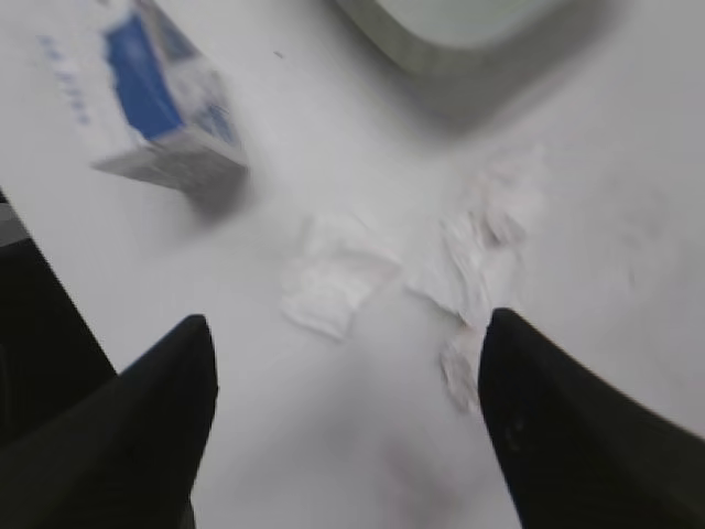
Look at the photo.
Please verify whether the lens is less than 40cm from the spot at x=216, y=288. Yes.
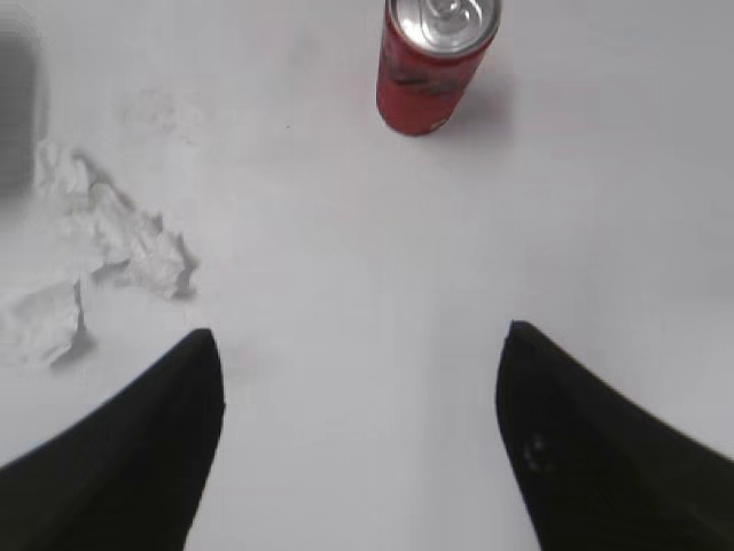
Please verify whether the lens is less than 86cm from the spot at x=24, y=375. Yes.
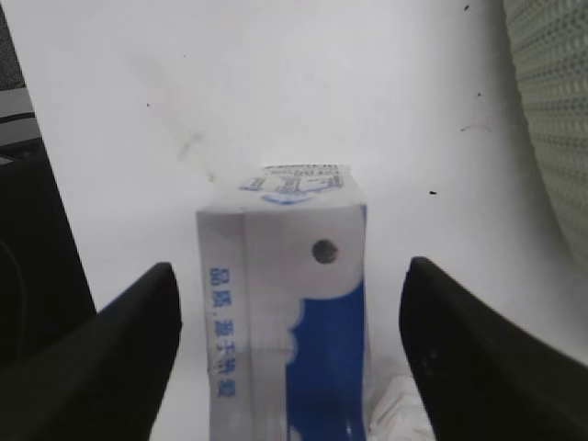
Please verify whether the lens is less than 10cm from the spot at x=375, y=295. No.
